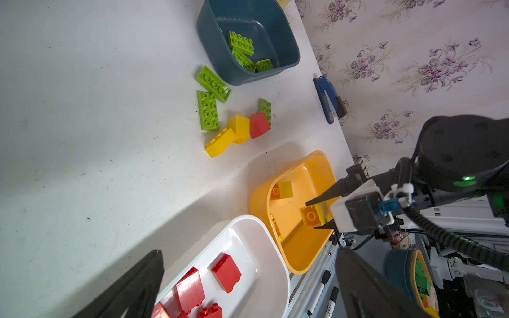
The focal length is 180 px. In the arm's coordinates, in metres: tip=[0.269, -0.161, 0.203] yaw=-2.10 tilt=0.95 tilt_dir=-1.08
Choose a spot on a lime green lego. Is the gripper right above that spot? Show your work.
Lime green lego: pixel (211, 82)
Spot straight below the gripper: (163, 233)
Error right in the image: about 0.046 m
Error up in the image: about 0.242 m
Image right, in the arm's axes = (cos(yaw), sin(yaw)) = (cos(-2.10), sin(-2.10)) = (-0.505, -0.863)
Image up, in the arm's axes = (-sin(yaw), cos(yaw)) = (0.863, -0.505)
Move = error right * image right + error up * image up = 0.046 * (-0.505, -0.863) + 0.242 * (0.863, -0.505) = (0.186, -0.162) m
Target = tip + move = (0.269, -0.161) + (0.186, -0.162) = (0.455, -0.323) m
Distance to move = sqrt(0.186^2 + (-0.162)^2) = 0.247 m
Lined up (within 0.02 m)? 0.247 >= 0.02, so no
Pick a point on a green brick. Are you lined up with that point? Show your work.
Green brick: pixel (242, 56)
Spot straight below the gripper: (163, 233)
Error right in the image: about 0.113 m
Error up in the image: about 0.332 m
Image right, in the arm's axes = (cos(yaw), sin(yaw)) = (cos(-2.10), sin(-2.10)) = (-0.505, -0.863)
Image up, in the arm's axes = (-sin(yaw), cos(yaw)) = (0.863, -0.505)
Move = error right * image right + error up * image up = 0.113 * (-0.505, -0.863) + 0.332 * (0.863, -0.505) = (0.229, -0.265) m
Target = tip + move = (0.269, -0.161) + (0.229, -0.265) = (0.498, -0.426) m
Distance to move = sqrt(0.229^2 + (-0.265)^2) = 0.350 m
Lined up (within 0.02 m)? 0.350 >= 0.02, so no
